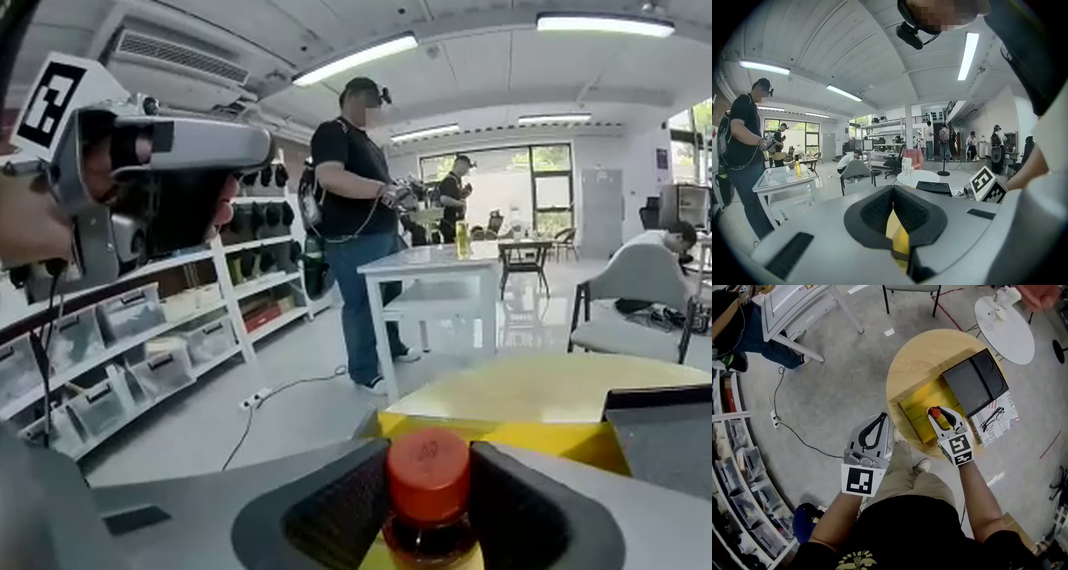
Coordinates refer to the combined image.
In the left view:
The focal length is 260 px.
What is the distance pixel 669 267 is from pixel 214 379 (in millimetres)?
3164

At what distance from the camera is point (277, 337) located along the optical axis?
3014mm

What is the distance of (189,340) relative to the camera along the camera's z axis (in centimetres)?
207.9

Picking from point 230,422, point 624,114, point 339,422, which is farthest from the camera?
point 624,114

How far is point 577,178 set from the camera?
4.031 m

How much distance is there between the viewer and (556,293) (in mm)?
2560

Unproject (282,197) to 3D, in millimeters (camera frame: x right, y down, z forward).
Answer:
(-854, -992, 3086)

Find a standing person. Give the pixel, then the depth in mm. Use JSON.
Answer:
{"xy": [350, 206], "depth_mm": 1280}

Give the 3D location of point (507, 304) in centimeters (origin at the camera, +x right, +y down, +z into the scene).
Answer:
(163.6, 18.6, 255.3)

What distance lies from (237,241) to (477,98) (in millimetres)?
3917

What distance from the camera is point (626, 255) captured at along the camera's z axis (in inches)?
32.18

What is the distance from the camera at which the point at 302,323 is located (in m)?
3.329

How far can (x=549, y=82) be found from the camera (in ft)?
8.679

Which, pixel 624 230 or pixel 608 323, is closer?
pixel 608 323

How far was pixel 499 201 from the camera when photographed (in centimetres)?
492.5

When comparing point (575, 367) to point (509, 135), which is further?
point (509, 135)

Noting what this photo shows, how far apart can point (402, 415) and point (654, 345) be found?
44.47 inches

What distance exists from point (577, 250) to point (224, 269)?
5917 millimetres
